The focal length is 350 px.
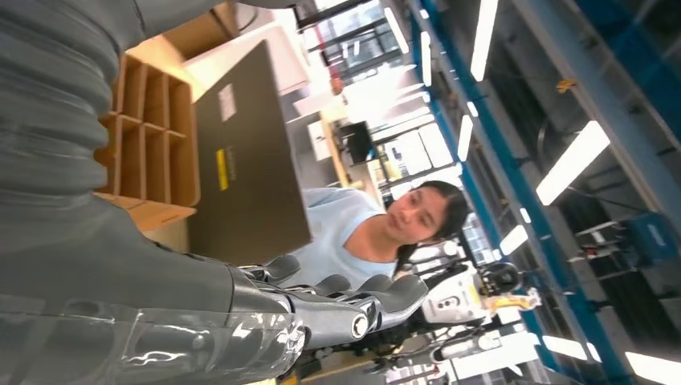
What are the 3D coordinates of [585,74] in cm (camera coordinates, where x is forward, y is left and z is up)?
(219.1, -156.9, 78.6)

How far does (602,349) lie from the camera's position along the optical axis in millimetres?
3169

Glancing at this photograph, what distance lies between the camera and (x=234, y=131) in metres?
0.556

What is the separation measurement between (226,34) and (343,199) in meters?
0.554

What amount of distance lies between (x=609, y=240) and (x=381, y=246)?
160.2 centimetres

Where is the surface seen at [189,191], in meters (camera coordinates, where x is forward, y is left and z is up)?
(0.395, 0.172, 0.006)

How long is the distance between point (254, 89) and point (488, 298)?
74.17 inches

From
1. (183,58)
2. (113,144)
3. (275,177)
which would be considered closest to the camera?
(113,144)

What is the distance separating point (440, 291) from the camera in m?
1.987

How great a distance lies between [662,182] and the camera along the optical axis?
1925 millimetres

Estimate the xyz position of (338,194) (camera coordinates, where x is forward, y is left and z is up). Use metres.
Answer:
(1.098, 0.004, 0.007)

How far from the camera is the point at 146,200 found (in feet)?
1.143

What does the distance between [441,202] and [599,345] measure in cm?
341.0

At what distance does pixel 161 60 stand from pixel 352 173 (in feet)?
9.079

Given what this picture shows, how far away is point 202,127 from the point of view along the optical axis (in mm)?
606

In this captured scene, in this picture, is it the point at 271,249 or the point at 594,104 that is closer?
the point at 271,249

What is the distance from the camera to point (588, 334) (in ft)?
10.566

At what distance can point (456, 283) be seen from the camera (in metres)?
1.988

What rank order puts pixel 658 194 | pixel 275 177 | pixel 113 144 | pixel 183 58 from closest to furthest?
pixel 113 144
pixel 275 177
pixel 183 58
pixel 658 194

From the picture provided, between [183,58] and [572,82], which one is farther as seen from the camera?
[572,82]

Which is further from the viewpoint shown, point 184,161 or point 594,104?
point 594,104

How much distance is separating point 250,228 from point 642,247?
84.62 inches

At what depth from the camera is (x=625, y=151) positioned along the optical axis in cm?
201.8
